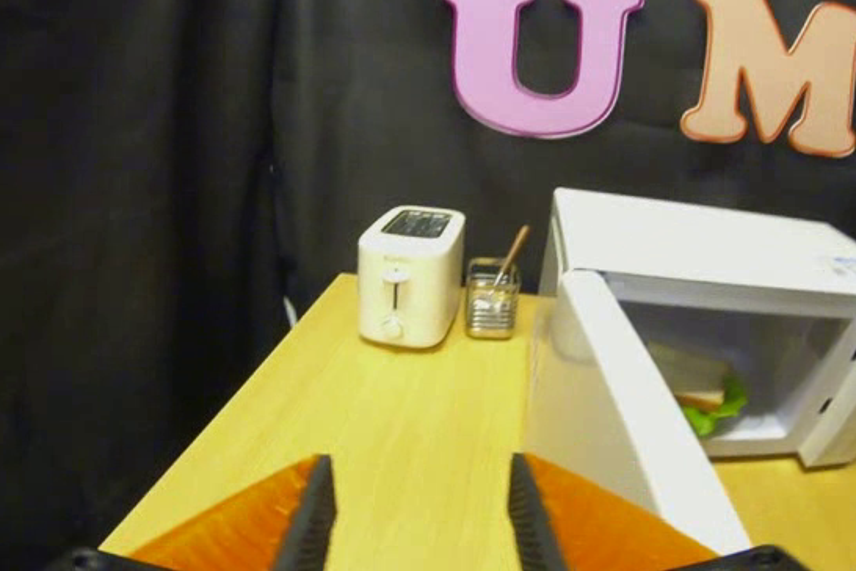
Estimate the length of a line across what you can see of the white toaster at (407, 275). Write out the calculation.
Actual span ~ 12.8 cm
Edges: (358, 273), (459, 279)
Span in pixels = sqrt((459 - 358)**2 + (279 - 273)**2) = 101 px
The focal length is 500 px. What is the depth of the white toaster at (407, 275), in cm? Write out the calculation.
Depth = focal length * actual span / span in pixels = 500 * 12.8 / 101 = 63.4 cm
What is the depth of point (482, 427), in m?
0.501
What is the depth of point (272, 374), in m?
0.574
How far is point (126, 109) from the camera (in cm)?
51.2
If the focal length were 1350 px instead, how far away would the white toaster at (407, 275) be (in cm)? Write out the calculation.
Depth = focal length * actual span / span in pixels = 1350 * 12.8 / 101 = 171.1 cm
